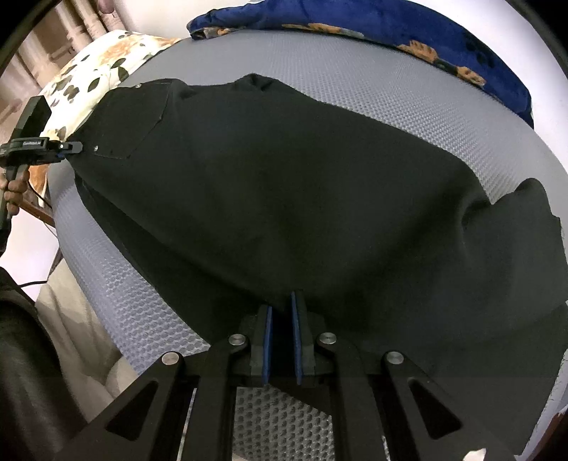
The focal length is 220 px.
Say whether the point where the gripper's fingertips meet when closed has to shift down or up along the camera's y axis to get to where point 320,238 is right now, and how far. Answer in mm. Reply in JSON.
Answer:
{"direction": "up", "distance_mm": 37}

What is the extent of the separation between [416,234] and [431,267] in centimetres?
2.4

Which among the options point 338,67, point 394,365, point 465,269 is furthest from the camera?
point 338,67

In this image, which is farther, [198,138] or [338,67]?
[338,67]

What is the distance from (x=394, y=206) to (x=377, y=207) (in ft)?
0.04

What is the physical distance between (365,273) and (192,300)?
0.11 metres

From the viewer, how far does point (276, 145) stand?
0.16 metres

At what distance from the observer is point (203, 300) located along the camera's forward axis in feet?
0.42

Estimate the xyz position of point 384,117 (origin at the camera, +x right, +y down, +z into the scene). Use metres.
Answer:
(0.102, -0.124, 0.178)

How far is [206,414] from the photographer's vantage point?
0.138ft

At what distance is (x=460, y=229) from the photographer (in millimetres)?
112

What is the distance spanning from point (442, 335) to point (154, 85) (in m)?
0.41

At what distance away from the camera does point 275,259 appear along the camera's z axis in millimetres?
128

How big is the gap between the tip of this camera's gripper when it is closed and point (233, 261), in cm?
4.0

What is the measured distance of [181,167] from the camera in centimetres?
16.3

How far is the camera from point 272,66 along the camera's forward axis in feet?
0.78

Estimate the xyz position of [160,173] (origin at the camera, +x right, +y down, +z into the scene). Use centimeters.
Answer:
(-10.9, -5.9, 16.5)

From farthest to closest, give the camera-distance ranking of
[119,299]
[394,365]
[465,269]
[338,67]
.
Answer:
[338,67]
[119,299]
[465,269]
[394,365]

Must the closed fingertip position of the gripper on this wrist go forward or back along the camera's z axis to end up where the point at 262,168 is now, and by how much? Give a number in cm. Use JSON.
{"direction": "forward", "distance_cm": 2.3}

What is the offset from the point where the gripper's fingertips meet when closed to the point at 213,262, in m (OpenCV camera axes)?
(-0.045, -0.022, 0.004)

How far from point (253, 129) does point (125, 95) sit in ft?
0.86

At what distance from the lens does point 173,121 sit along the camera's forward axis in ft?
0.61

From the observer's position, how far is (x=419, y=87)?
19.6cm

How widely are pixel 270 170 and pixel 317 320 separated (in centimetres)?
10.7

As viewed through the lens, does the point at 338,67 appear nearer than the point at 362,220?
No

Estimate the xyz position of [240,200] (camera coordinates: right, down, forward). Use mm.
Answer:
(-29, -26, 144)
